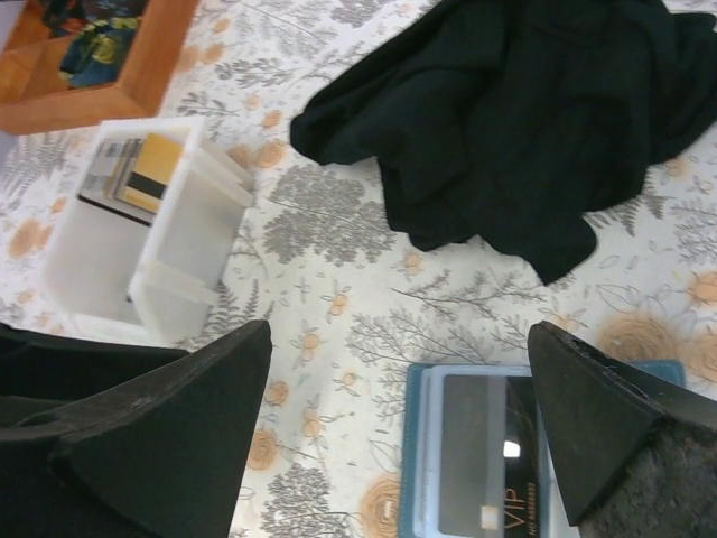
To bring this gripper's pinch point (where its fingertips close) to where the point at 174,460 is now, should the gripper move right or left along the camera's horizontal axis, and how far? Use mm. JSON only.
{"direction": "left", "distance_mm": 46}

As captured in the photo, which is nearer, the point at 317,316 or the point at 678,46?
the point at 678,46

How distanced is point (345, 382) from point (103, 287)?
23.9 centimetres

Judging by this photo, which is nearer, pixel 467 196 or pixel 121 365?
pixel 121 365

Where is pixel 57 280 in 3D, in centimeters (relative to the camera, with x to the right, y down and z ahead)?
(-23.5, 0.9, 40.0)

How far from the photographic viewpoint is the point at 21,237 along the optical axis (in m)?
0.567

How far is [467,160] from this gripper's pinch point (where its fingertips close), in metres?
0.156

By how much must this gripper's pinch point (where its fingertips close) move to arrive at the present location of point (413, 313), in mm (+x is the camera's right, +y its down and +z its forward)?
(26, 10, 179)

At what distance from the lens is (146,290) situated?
34.0 cm

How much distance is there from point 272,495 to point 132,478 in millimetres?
277

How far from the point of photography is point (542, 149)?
273 millimetres

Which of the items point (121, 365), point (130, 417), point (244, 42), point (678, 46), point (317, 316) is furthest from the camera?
point (244, 42)

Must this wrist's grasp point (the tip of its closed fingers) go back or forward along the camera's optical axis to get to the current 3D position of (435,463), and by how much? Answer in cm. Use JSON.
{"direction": "forward", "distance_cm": 11.9}

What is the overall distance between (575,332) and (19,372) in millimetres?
281

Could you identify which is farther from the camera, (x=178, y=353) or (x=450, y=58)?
(x=450, y=58)

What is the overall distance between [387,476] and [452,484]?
0.171 feet

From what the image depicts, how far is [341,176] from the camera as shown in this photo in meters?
0.397

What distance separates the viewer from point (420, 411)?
0.957 ft

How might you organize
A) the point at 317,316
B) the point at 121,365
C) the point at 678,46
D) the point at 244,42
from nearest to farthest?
the point at 121,365
the point at 678,46
the point at 317,316
the point at 244,42

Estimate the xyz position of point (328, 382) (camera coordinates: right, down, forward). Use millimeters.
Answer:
(-20, 79, 338)

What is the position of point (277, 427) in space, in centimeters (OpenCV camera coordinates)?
(-5.6, 11.1, 34.4)

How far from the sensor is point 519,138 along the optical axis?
276mm

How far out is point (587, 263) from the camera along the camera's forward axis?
288mm

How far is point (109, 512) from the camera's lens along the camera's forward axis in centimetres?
7.2

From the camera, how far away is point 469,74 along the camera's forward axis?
0.921 ft

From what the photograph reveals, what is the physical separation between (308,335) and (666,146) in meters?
0.267

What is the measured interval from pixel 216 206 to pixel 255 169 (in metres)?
0.065
